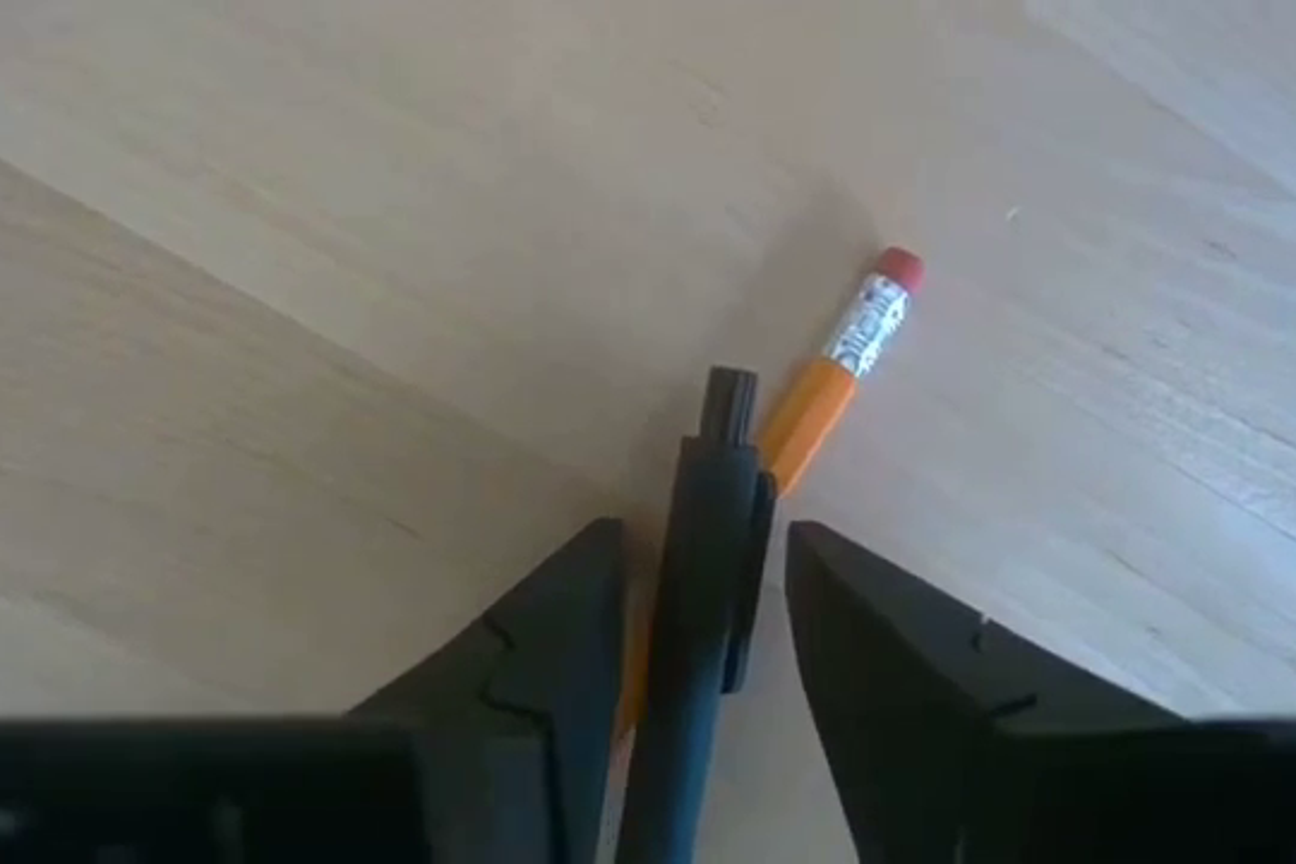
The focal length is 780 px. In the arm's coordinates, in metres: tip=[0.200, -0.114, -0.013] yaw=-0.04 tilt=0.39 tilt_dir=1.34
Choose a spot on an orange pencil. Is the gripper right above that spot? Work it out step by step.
Orange pencil: pixel (810, 409)
Going straight down, the gripper lands at: (720, 560)
Error right in the image ~ 0.013 m
Error up in the image ~ 0.022 m
Image right, in the arm's axes = (cos(yaw), sin(yaw)) = (cos(-0.04), sin(-0.04)) = (0.999, -0.040)
Image up, in the arm's axes = (-sin(yaw), cos(yaw)) = (0.040, 0.999)
Move = error right * image right + error up * image up = 0.013 * (0.999, -0.040) + 0.022 * (0.040, 0.999) = (0.014, 0.021) m
Target = tip + move = (0.200, -0.114) + (0.014, 0.021) = (0.214, -0.093) m
Distance to move = sqrt(0.014**2 + 0.021**2) = 0.025 m
Lined up (within 0.02 m)? 0.025 >= 0.02, so no
